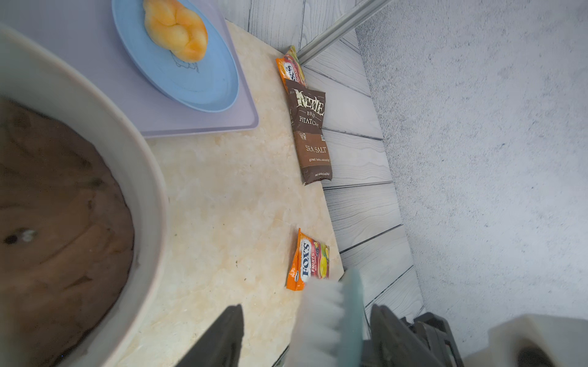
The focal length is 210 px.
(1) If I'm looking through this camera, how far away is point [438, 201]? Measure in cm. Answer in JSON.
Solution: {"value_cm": 67.8}
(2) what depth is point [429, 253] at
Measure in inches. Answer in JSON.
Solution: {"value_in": 28.4}
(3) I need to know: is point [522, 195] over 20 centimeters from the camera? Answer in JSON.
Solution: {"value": true}
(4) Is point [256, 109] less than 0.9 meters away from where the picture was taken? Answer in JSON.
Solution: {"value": true}
